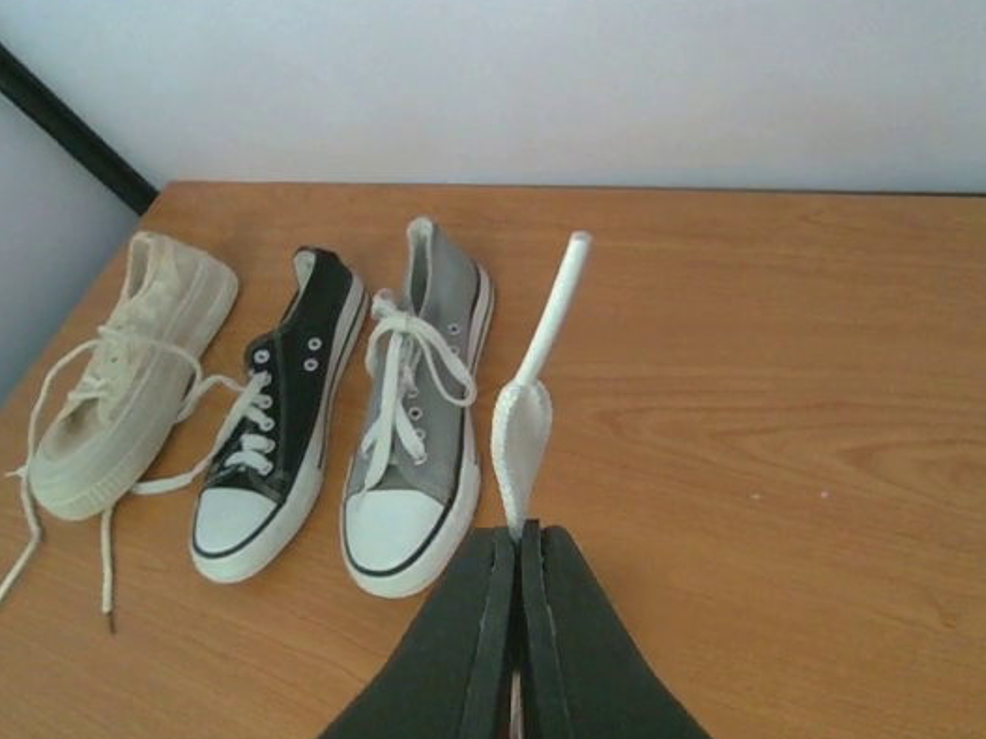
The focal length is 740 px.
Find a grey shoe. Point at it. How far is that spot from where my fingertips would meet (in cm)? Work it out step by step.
Where the fingertips would meet: pixel (515, 561), depth ≈ 9.5 cm
Grey shoe: pixel (414, 481), depth ≈ 44.5 cm
Forward = object depth - fingertip depth = 44.5 - 9.5 = 35.0 cm
Right of the fingertips ≈ -5.8 cm
Down from the fingertips ≈ 7.5 cm
Total distance = √(forward² + right² + down²) = √(35.0² + (-5.8)² + 7.5²) = 36.3 cm
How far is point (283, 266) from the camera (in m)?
0.68
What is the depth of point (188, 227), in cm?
77.8
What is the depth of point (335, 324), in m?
0.57
